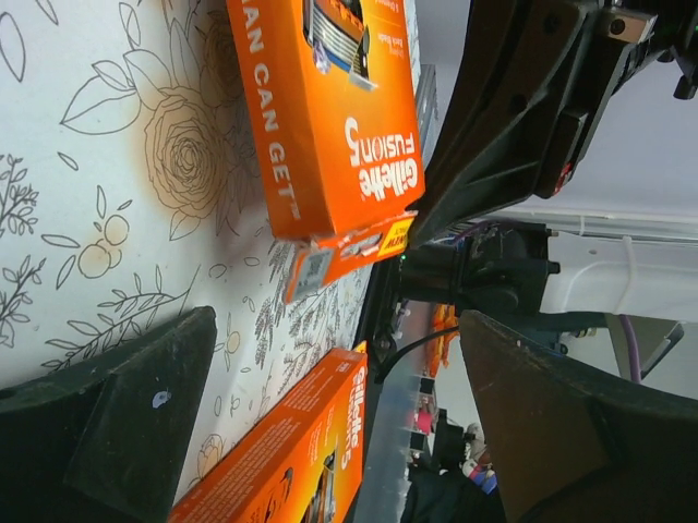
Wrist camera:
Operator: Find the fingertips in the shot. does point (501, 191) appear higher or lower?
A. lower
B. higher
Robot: B
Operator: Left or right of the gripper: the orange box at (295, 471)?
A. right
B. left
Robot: B
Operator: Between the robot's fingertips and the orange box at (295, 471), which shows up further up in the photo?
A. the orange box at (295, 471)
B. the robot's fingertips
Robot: B
